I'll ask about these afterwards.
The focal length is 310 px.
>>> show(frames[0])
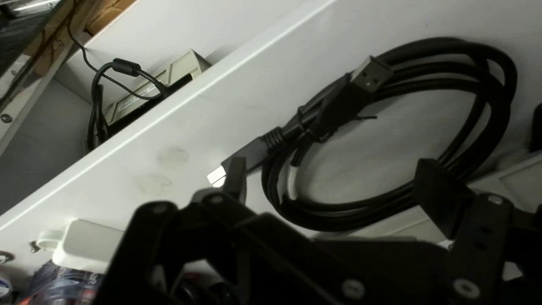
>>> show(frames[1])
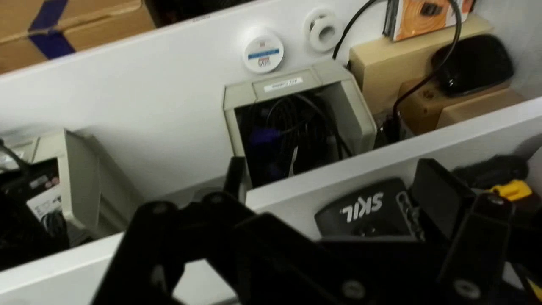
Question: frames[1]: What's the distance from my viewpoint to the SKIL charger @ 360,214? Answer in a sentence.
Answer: Along the camera's viewing axis, the SKIL charger @ 360,214 is 27.7 cm out.

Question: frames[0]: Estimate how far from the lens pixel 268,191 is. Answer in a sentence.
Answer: From where the picture was taken, pixel 268,191 is about 19.8 cm away.

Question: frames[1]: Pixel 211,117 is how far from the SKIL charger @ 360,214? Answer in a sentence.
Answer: Measured point to point, the SKIL charger @ 360,214 and pixel 211,117 are 37.0 cm apart.

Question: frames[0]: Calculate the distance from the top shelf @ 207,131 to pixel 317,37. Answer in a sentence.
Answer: The top shelf @ 207,131 and pixel 317,37 are 7.6 cm apart.

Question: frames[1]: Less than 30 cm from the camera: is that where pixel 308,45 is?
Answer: no

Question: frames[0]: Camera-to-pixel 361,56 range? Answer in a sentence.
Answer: The distance between the lens and pixel 361,56 is 15.5 cm.

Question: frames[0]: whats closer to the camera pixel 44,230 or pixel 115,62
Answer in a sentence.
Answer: Comparing how far pixel 44,230 and pixel 115,62 are from the camera, the nearer is pixel 44,230.

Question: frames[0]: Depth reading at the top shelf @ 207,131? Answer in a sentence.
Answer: By my estimate, the top shelf @ 207,131 is 17.3 cm from the camera.

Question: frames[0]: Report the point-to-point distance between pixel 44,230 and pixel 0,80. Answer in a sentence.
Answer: Pixel 0,80 lies at a distance from pixel 44,230 of about 23.9 cm.

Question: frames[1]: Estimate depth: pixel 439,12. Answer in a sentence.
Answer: The z-distance from the camera to pixel 439,12 is 49.0 cm.

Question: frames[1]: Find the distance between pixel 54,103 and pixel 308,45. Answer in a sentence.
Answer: A string stretched from pixel 54,103 to pixel 308,45 would measure 40.5 cm.

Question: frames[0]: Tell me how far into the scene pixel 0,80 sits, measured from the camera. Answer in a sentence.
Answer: Pixel 0,80 is at a depth of 34.3 cm.

